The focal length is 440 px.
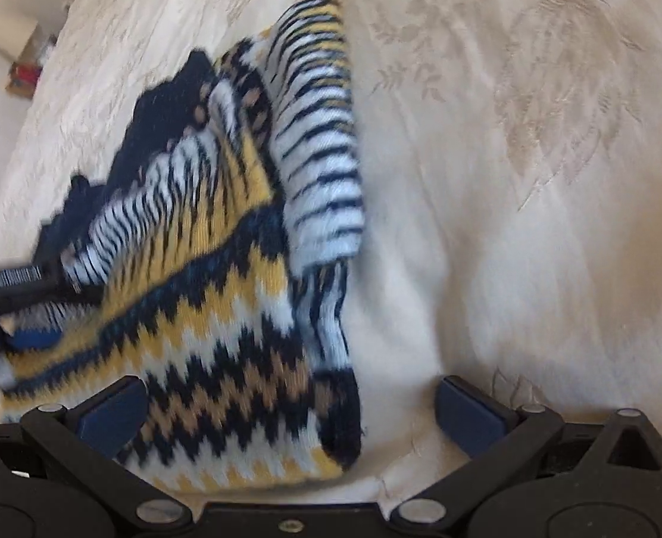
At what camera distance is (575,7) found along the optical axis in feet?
0.346

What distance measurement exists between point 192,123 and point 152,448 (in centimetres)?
18.8

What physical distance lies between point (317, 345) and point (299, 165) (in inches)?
2.82

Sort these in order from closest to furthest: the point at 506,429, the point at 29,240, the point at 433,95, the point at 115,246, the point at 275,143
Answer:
the point at 506,429
the point at 433,95
the point at 275,143
the point at 115,246
the point at 29,240

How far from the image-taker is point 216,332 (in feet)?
0.600

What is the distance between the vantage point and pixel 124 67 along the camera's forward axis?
46.4 cm

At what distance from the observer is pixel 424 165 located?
0.488 ft

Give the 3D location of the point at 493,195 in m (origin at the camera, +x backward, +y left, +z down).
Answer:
(-0.130, -0.051, -0.023)

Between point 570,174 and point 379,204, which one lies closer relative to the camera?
point 570,174

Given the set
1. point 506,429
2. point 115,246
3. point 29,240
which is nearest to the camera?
point 506,429

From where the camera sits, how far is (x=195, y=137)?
246mm

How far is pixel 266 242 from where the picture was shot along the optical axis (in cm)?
17.0

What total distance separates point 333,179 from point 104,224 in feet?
0.613

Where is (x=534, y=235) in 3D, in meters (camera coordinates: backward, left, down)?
(-0.119, -0.059, -0.010)

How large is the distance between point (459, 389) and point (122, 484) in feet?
0.286

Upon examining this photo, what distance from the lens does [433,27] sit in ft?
0.501

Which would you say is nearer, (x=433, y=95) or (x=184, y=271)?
(x=433, y=95)

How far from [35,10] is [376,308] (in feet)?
7.372

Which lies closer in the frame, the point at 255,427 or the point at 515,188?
the point at 515,188

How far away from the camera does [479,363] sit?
0.122 meters

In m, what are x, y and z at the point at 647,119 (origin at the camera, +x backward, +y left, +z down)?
(-0.090, -0.084, -0.039)

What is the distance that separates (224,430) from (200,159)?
0.143 meters

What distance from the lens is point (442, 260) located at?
138 mm
